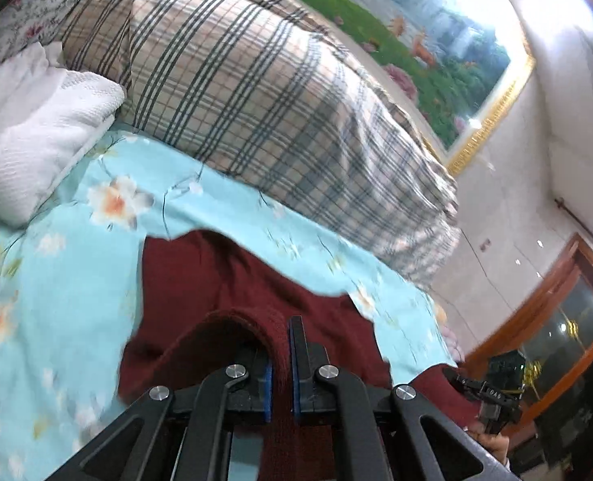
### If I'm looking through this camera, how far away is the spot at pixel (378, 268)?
30.0 in

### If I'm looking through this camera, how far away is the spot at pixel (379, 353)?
18.4 in

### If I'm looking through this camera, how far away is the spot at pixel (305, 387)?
2.8 in

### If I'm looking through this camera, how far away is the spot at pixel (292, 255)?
20.5 in

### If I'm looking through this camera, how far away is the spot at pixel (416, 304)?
32.9 in

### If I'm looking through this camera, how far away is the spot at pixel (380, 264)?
30.8 in

